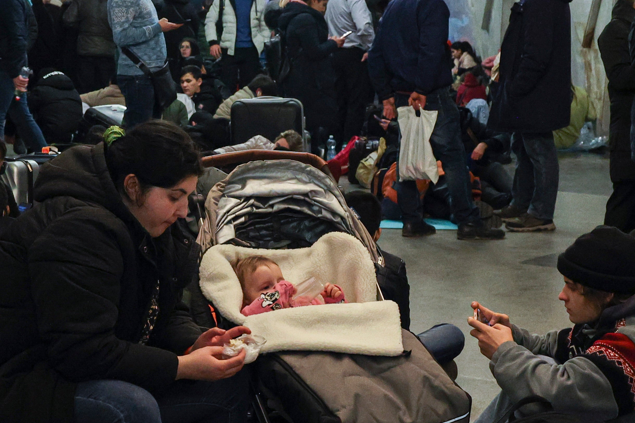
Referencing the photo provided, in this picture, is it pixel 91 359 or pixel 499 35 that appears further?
pixel 499 35

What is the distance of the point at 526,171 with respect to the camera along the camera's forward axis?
8.88 metres

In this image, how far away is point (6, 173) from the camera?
6.84 meters

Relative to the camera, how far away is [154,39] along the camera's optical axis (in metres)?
9.68

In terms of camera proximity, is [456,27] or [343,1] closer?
[343,1]

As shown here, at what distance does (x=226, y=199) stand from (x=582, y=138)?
30.1 feet

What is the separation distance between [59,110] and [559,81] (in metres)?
4.10

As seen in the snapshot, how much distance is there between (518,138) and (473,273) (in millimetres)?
1542

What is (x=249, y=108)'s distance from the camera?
27.7 feet

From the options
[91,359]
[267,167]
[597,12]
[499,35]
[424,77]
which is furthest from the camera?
[499,35]

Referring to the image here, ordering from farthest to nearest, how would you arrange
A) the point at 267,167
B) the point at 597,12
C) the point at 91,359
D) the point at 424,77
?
1. the point at 597,12
2. the point at 424,77
3. the point at 267,167
4. the point at 91,359

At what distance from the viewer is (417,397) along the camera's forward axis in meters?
3.35

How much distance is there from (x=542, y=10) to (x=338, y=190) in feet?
12.3

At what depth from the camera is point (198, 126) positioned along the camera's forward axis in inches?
330

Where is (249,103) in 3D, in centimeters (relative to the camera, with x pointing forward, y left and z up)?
(848, 42, 67)

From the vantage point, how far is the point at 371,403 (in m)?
3.29

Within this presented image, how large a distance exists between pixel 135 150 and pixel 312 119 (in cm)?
738

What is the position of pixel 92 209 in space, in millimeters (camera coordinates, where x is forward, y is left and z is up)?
(3025, 500, 4)

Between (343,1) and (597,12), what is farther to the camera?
(597,12)

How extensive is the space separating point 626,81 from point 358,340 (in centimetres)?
409

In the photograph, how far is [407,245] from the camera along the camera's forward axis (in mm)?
8198

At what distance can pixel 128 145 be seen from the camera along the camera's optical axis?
3074 mm

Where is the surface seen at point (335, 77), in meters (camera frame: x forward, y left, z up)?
(10.30, -0.14, 1.01)
